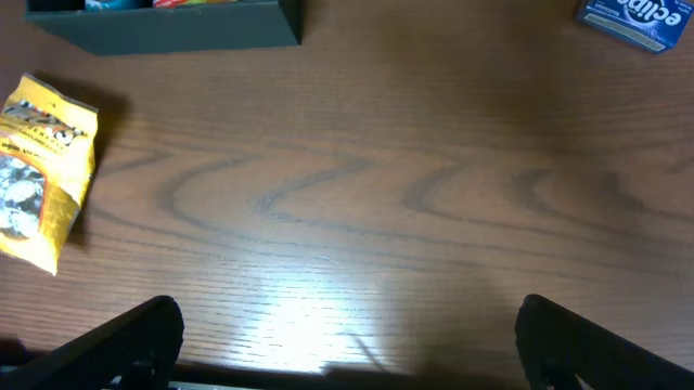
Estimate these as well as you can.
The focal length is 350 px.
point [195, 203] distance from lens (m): 0.334
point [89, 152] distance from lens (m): 0.309
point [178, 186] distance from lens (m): 0.336
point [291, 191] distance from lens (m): 0.327
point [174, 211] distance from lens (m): 0.336
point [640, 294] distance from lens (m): 0.302
